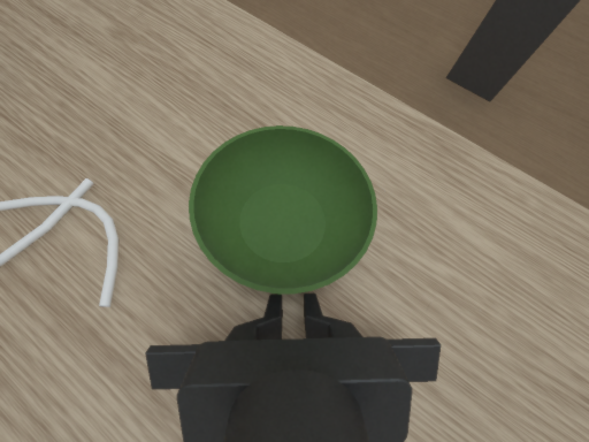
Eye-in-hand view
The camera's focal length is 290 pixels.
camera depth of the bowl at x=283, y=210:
219 mm
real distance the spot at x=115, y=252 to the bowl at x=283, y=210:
118 mm
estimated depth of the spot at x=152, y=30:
294 mm
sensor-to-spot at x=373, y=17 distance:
1409 mm
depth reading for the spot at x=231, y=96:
266 mm
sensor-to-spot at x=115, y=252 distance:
195 mm
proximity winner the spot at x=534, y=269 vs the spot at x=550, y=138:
the spot at x=534, y=269
